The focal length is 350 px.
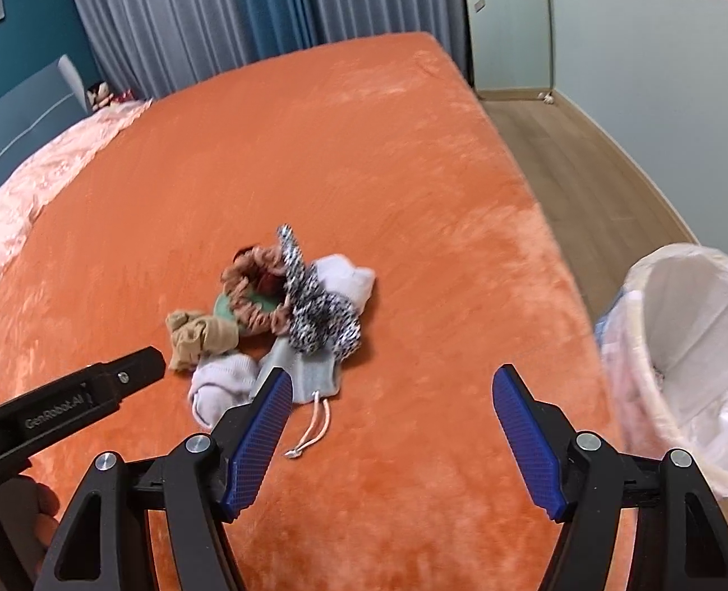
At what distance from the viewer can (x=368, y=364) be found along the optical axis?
0.896 feet

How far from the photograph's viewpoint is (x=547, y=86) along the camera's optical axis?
1613 millimetres

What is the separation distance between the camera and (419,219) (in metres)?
0.37

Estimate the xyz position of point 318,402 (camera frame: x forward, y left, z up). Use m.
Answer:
(0.256, 0.036, -0.082)

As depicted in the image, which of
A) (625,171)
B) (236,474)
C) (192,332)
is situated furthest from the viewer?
(625,171)

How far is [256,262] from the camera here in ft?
0.94

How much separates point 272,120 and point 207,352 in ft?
1.94

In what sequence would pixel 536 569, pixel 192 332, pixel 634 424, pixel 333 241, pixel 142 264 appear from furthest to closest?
1. pixel 142 264
2. pixel 333 241
3. pixel 192 332
4. pixel 634 424
5. pixel 536 569

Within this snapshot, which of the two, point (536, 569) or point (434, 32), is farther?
point (434, 32)

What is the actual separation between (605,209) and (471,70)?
3.941 ft

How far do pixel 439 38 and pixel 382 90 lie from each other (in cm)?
129.7

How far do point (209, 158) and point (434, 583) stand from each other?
2.427 ft

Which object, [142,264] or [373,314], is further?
[142,264]

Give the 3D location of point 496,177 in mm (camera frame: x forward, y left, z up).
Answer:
(400, -166, 150)

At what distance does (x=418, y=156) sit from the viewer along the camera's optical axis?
454mm

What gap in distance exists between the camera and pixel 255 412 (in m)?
0.09

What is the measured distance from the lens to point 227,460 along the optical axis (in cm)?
7.5

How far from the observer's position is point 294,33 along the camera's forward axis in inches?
58.32

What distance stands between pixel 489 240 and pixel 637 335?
0.18 meters

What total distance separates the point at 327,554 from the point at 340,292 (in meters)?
0.20

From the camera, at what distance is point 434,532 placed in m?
0.18

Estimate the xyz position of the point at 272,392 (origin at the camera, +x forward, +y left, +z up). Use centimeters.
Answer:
(10.3, 2.9, -3.0)
